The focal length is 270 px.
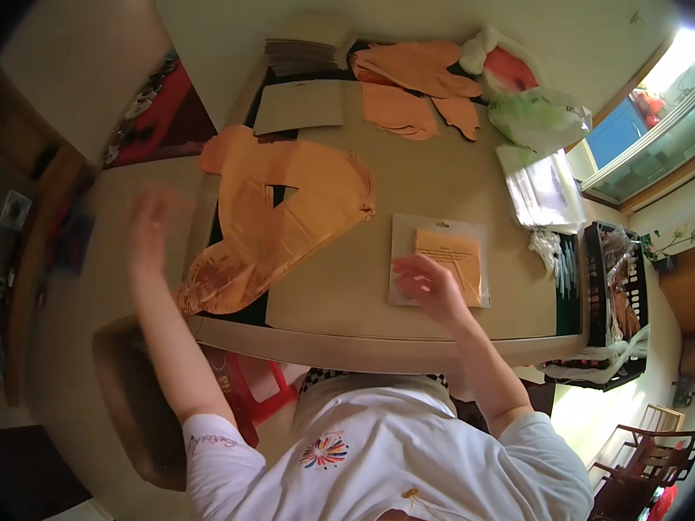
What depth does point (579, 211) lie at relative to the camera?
1.570ft

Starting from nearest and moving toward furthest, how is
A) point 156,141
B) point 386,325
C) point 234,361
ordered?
point 386,325 → point 234,361 → point 156,141

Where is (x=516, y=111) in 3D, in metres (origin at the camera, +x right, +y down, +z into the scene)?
(0.410, -0.364, 0.479)

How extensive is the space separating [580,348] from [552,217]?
343 millimetres

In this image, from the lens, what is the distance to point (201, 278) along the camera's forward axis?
0.441 meters

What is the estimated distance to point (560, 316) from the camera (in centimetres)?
45.5

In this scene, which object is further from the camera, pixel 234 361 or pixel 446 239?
pixel 234 361

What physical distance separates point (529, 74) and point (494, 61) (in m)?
0.129

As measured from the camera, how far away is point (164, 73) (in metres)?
1.451

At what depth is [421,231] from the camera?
472mm

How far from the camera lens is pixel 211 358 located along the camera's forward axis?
1.944 feet

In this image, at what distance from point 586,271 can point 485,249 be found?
0.350 metres

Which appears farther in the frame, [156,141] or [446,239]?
[156,141]

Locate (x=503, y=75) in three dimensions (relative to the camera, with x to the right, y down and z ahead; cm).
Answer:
(48.6, -58.2, 58.1)

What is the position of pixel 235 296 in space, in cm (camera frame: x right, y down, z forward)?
(-19.4, 6.3, 43.4)

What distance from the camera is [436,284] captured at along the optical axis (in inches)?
13.48

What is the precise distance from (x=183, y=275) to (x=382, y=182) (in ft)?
1.382

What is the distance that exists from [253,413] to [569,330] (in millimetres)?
887

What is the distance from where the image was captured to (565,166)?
0.528 metres

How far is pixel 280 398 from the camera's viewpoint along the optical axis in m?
0.902

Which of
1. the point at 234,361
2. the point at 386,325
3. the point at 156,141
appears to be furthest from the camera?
the point at 156,141

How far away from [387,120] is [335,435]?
0.601m
